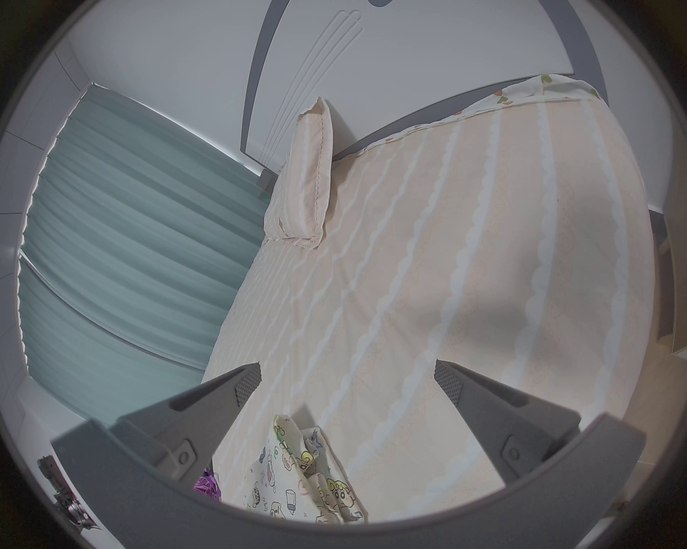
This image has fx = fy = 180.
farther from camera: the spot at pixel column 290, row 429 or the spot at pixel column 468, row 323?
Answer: The spot at pixel column 290, row 429
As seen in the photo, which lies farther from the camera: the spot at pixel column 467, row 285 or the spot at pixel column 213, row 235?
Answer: The spot at pixel column 213, row 235
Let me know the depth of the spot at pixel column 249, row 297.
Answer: 794 millimetres
